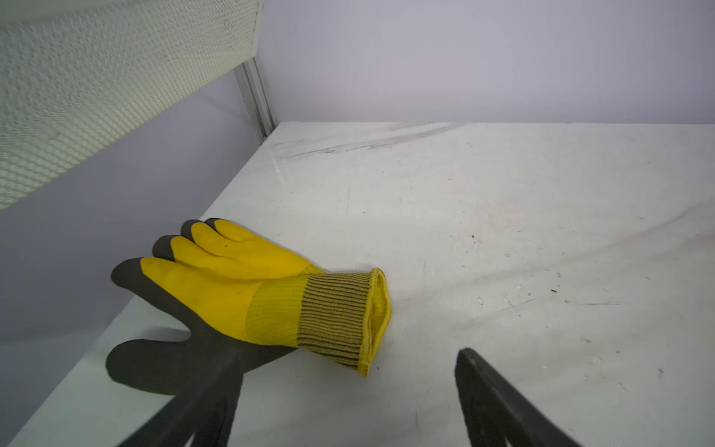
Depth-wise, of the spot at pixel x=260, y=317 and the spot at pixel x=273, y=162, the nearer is the spot at pixel x=260, y=317.
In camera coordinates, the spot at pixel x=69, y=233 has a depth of 9.1 inches.
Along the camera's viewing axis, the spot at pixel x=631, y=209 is 9.2 inches out.
